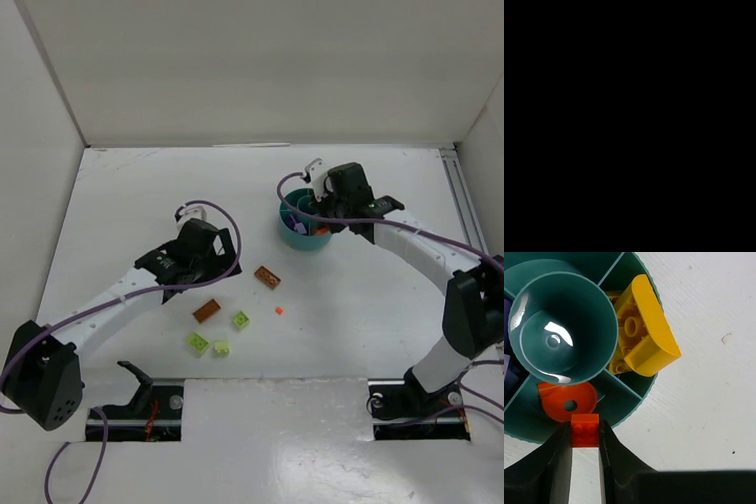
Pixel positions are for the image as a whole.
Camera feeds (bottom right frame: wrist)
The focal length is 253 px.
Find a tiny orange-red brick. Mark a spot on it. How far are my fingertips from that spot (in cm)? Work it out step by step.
Where the fingertips would meet: at (586, 426), depth: about 14.9 cm
Tiny orange-red brick: at (585, 425), depth: about 14.2 cm
Forward = object depth - fingertip depth = 14.2 - 14.9 = -0.7 cm
Right of the fingertips: about 0.0 cm
Down from the fingertips: about -0.1 cm
Distance = sqrt(forward^2 + right^2 + down^2) = sqrt((-0.7)^2 + 0.0^2 + (-0.1)^2) = 0.7 cm
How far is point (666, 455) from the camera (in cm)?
30.4
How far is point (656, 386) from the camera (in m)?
0.29
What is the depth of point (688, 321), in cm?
28.8
